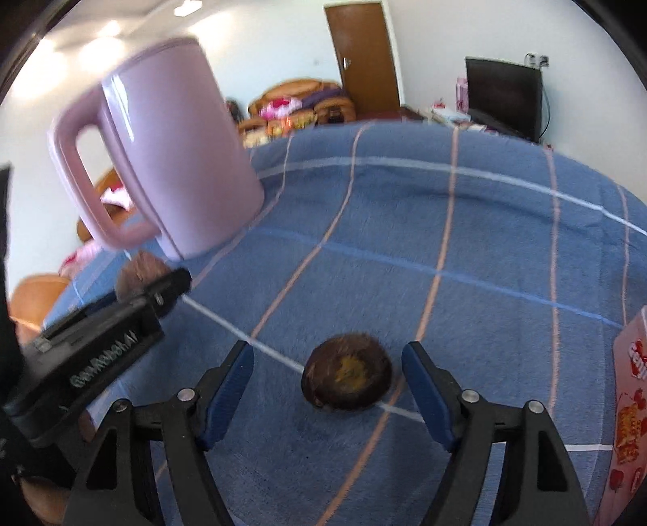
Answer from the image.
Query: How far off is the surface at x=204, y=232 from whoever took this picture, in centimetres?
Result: roughly 21.7cm
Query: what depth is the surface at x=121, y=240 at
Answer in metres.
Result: roughly 0.167m
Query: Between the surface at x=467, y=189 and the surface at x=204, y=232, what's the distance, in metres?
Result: roughly 0.232m
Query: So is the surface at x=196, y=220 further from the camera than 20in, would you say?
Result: nope
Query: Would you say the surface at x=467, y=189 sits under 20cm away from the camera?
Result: yep
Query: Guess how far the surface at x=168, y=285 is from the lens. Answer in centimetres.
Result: roughly 12.8cm
